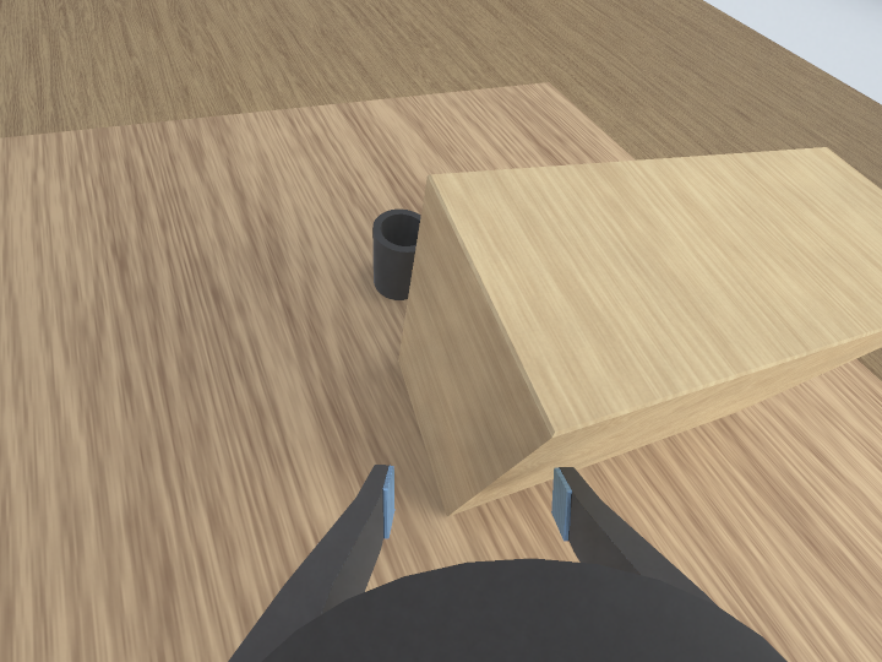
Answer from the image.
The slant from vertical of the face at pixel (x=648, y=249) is 90 deg.
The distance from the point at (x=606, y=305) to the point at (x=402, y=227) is 6 inches.
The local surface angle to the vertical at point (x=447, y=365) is 0 deg.
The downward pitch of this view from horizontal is 56 deg.
